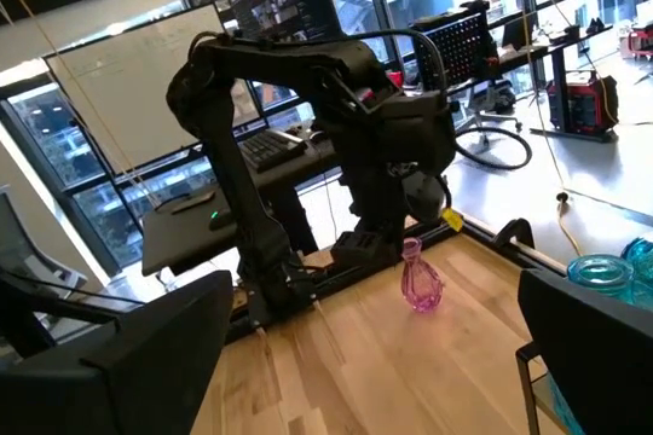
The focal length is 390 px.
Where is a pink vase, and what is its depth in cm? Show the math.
Position in the image: (421, 284)
Edge pixels: (403, 275), (438, 275)
Apparent size = 438 - 403 = 35 px
Physical size ~ 5.3 cm
Depth = focal length * physical size / apparent size = 390 * 5.3 / 35 = 59.1 cm
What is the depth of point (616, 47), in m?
4.186
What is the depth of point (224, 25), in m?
2.891
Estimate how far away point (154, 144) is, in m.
2.950
